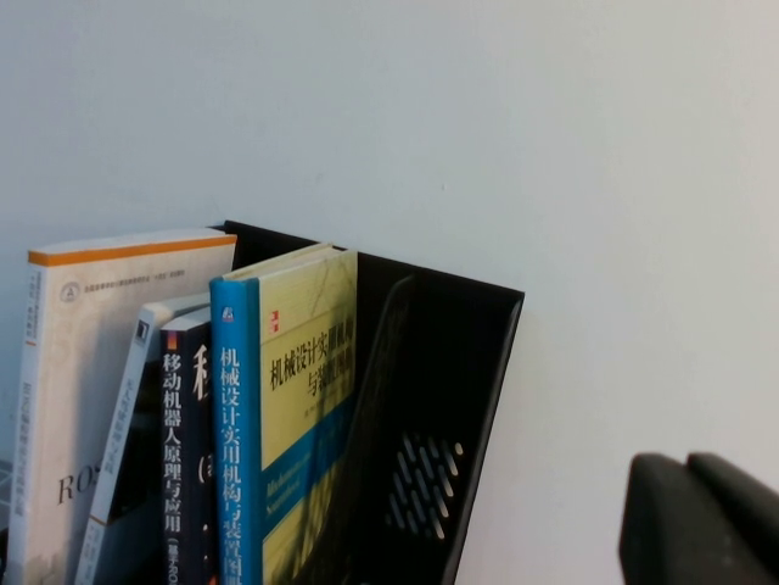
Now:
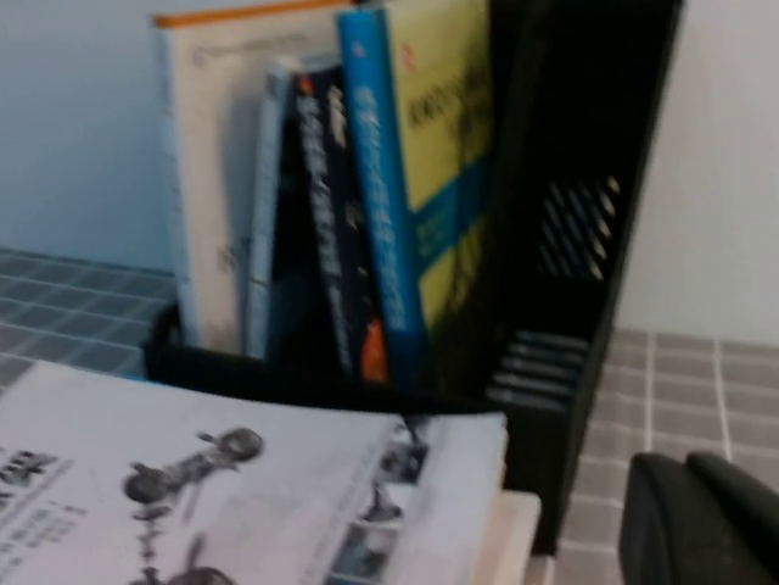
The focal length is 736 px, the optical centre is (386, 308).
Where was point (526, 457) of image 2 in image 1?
out of view
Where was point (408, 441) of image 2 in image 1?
out of view
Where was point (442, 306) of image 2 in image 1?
[284, 566]
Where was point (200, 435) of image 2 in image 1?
out of view
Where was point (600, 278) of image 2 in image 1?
[442, 538]
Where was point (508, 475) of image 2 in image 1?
out of view
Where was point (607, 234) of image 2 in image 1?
[451, 495]
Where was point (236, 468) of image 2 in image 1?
out of view
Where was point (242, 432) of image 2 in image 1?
out of view
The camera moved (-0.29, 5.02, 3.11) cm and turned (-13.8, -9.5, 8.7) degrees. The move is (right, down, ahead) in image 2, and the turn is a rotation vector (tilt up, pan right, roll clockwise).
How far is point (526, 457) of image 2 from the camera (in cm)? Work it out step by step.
In image 1: out of view, so can't triangulate
Depth ≈ 37.2 cm
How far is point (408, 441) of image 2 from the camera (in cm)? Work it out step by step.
In image 1: out of view, so can't triangulate
Depth ≈ 34.6 cm
